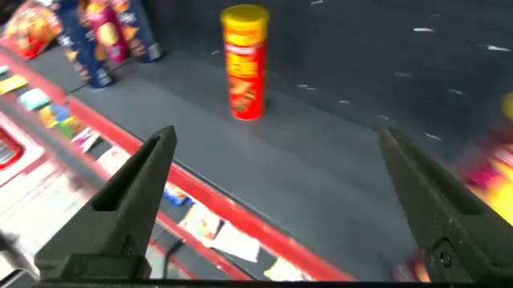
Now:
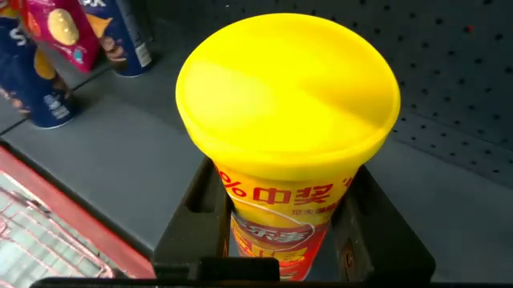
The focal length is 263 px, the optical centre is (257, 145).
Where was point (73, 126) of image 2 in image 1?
[112, 89]
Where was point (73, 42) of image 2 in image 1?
[115, 42]
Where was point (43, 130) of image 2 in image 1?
[96, 90]
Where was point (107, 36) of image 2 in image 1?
[136, 37]
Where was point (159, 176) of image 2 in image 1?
[159, 113]
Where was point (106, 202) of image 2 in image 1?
[129, 123]
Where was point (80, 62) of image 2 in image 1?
[117, 55]
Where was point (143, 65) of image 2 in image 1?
[155, 56]
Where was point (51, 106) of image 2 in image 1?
[100, 76]
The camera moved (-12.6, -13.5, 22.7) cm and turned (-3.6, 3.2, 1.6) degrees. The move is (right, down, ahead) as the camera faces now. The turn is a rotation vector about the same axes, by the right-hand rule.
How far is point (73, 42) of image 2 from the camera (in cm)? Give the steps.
Same point in image 1: (115, 42)
Lens distortion: small
Corrected for the turn = (115, 42) rotated by (3.6, -3.2, -1.6) degrees = (88, 23)
Parallax in y = 23 - 42 = -19 px
Pixels from centre = 23 - 145 = -122 px
Depth = (focal length * move down - pixels from centre * move ahead) / parallax = (263 * (-13.5) - (-122) * 22.7) / (-19) = (-3550.5 - (-2769.4)) / (-19) = -781.1 / (-19) = 41.1 cm
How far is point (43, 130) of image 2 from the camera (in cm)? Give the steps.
Same point in image 1: (96, 90)
Lens distortion: small
Corrected for the turn = (96, 90) rotated by (3.6, -3.2, -1.6) degrees = (71, 75)
Parallax in y = 75 - 130 = -55 px
Pixels from centre = 75 - 145 = -70 px
Depth = (focal length * move down - pixels from centre * move ahead) / parallax = (263 * (-13.5) - (-70) * 22.7) / (-55) = (-3550.5 - (-1589)) / (-55) = -1961.5 / (-55) = 35.7 cm
